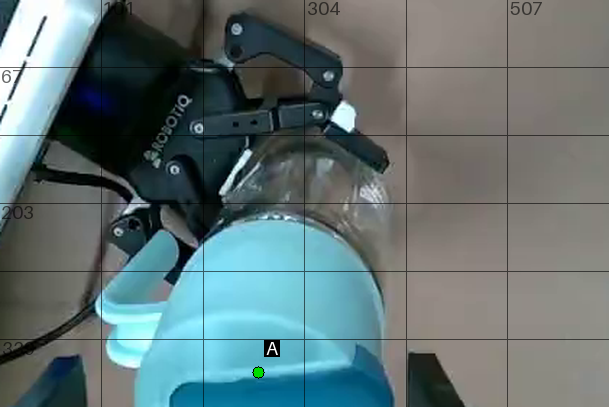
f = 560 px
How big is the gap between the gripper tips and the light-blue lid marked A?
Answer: approximately 3.0 cm
